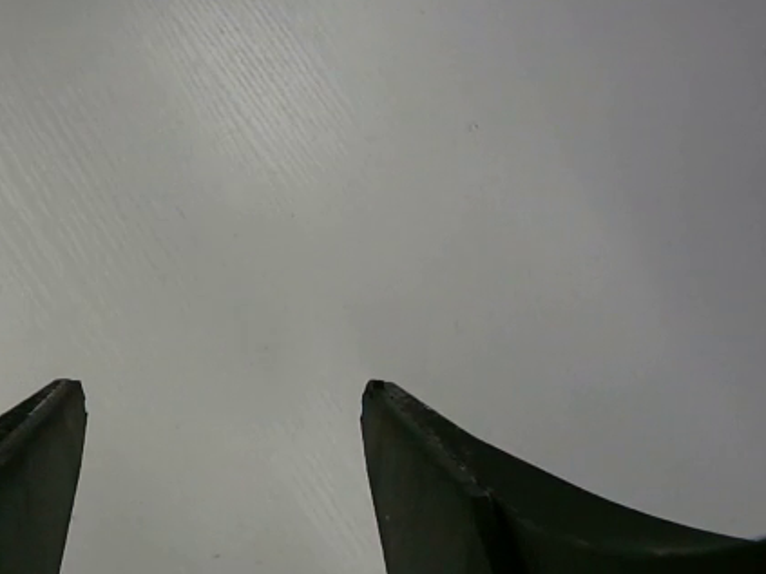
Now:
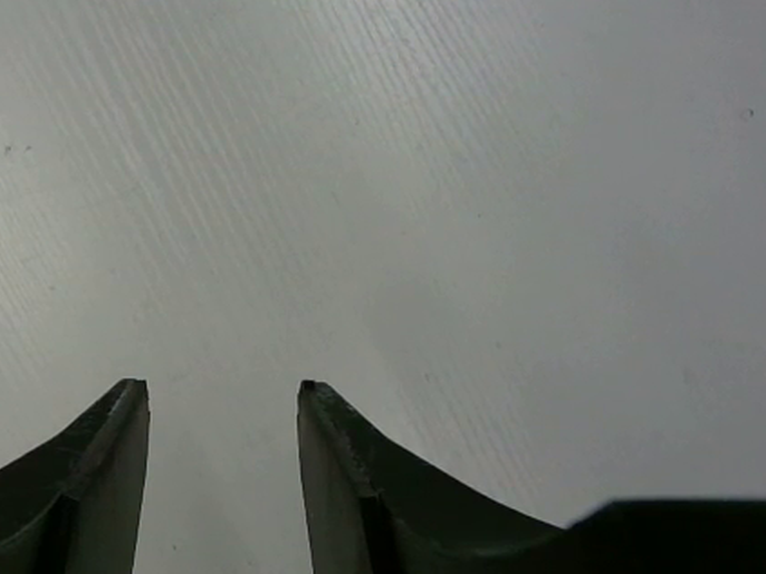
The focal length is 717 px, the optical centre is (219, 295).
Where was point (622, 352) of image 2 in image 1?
[409, 312]
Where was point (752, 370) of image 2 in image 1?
[501, 316]
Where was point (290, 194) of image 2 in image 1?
[143, 212]
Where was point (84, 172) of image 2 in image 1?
out of view
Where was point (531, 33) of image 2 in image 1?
[315, 76]
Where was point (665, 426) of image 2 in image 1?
[447, 366]
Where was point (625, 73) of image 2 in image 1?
[386, 103]
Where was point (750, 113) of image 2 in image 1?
[475, 127]
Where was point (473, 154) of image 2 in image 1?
[282, 170]
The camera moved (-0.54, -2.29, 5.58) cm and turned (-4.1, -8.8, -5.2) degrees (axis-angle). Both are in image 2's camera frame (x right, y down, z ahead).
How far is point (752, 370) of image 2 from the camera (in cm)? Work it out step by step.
In image 1: (501, 316)
Lens distortion: too large to triangulate
Depth ~ 22.4 cm
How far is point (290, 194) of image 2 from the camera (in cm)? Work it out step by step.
In image 1: (143, 212)
Lens distortion: small
Corrected for the turn = (143, 212) rotated by (4.1, 8.8, 5.2) degrees = (263, 158)
Shift in y = 158 - 194 = -36 px
Pixels from centre = 158 - 295 = -137 px
Depth = (focal length * move down - pixels from centre * move ahead) / shift = (717 * (-2.29) - (-137) * 5.58) / (-36) = (-1641.93 - (-764.46)) / (-36) = -877.47 / (-36) = 24.4 cm
